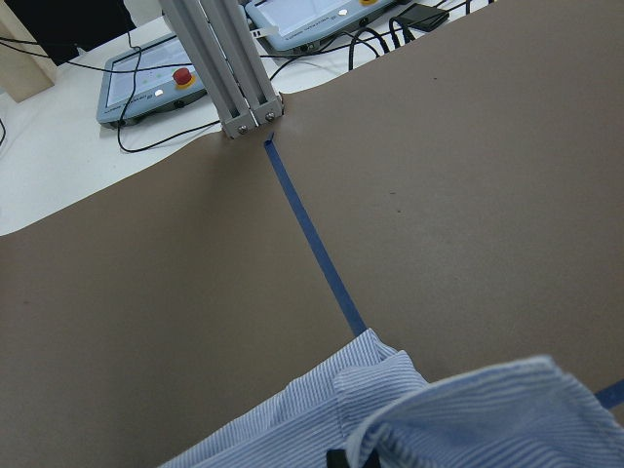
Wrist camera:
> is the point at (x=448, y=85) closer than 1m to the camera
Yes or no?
yes
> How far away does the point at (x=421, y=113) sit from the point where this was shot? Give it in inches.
approx. 17.2in
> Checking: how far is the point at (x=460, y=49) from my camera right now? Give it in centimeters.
approx. 48.1cm
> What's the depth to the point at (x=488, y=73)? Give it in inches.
approx. 17.6in
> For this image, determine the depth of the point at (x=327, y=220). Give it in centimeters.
approx. 38.8cm
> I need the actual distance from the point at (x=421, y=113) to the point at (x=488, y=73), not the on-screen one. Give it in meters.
approx. 0.081m
